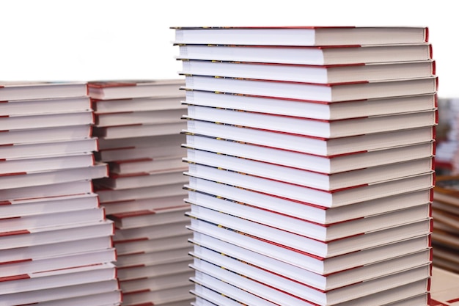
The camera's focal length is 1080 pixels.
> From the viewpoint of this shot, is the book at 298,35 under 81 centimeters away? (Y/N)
N
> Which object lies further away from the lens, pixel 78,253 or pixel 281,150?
pixel 78,253
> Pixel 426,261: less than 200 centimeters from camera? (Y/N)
Y
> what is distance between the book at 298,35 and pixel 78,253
48.7 centimeters
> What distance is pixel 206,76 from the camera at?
121.1 centimeters
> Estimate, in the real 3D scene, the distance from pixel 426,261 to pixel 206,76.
32.0 centimeters
